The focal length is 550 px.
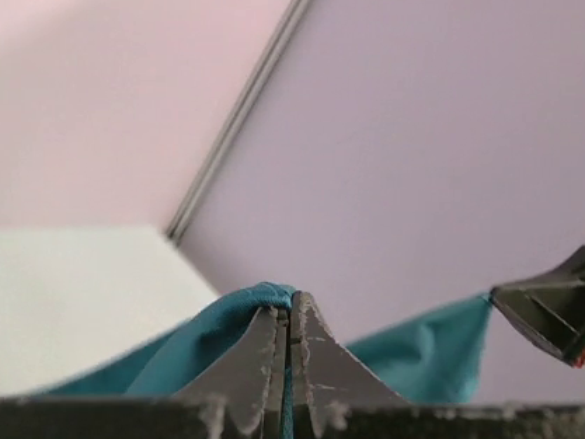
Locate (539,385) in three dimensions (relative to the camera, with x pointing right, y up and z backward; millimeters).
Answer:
(391, -261, -848)

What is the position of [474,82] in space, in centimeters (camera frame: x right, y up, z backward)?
(30.0, 22.8, -90.0)

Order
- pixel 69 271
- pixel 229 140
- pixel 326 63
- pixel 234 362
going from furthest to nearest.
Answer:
pixel 229 140 > pixel 326 63 > pixel 69 271 > pixel 234 362

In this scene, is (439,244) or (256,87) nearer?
(439,244)

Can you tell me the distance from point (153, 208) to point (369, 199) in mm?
460

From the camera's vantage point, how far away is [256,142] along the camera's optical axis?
1128 mm

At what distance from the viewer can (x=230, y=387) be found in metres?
0.082

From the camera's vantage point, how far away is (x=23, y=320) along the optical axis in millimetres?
742

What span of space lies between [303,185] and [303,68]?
0.750 feet

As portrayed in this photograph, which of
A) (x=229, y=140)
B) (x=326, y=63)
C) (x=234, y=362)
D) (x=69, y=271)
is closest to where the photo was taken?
(x=234, y=362)

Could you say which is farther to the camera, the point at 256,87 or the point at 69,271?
the point at 256,87

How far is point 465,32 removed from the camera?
0.907 metres

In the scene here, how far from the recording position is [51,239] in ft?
3.032

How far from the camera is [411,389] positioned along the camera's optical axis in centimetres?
37.8

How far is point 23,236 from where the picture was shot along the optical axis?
0.892 m

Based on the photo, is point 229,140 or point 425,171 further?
point 229,140

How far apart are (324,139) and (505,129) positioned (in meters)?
0.329

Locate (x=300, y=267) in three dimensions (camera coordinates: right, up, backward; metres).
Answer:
(0.016, -0.092, -1.074)

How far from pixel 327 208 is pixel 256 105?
269 millimetres

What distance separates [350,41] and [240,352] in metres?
0.987

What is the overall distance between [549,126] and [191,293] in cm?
67.5

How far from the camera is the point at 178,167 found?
112.7cm

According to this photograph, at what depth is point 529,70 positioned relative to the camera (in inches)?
33.74
